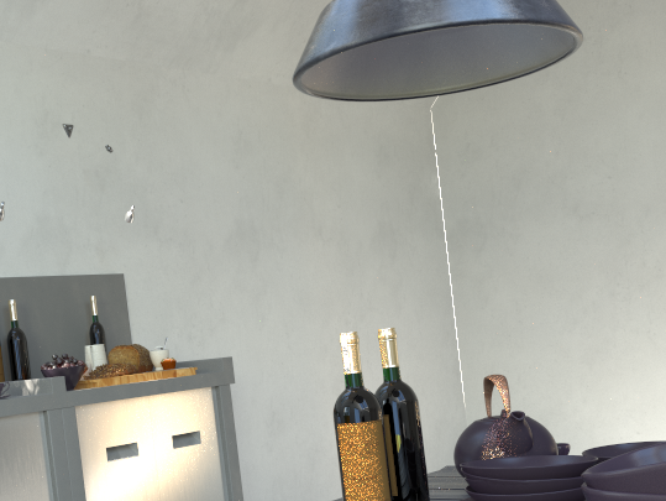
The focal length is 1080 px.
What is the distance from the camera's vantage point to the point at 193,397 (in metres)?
3.83

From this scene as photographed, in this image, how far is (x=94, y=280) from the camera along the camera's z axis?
423 cm

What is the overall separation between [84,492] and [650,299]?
3228 mm

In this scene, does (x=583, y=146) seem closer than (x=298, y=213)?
No

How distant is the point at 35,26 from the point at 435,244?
2.76 metres

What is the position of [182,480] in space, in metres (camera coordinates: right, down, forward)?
(-0.54, 0.81, 3.73)

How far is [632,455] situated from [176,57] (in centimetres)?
381

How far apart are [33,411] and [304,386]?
2.02 meters

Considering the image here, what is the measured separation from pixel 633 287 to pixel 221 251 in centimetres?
213

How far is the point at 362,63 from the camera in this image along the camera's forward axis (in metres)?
1.82

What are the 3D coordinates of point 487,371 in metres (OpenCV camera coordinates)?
(0.85, 0.68, 6.07)

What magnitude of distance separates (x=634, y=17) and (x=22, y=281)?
3314mm

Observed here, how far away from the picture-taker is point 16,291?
3.94 metres

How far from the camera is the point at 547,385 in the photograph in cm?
584

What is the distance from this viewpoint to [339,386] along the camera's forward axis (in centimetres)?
532

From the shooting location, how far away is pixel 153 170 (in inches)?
180

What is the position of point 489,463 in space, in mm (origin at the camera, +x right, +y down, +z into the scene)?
(276, 380, 1924)

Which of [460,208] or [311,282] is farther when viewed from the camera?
[460,208]

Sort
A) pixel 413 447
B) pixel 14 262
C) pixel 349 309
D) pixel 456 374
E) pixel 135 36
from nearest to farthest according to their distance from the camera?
pixel 413 447 < pixel 14 262 < pixel 135 36 < pixel 349 309 < pixel 456 374

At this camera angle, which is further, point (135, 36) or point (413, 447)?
point (135, 36)

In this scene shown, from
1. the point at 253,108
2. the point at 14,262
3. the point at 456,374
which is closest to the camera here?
the point at 14,262

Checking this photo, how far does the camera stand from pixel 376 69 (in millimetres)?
1839

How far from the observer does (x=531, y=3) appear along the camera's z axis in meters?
1.51
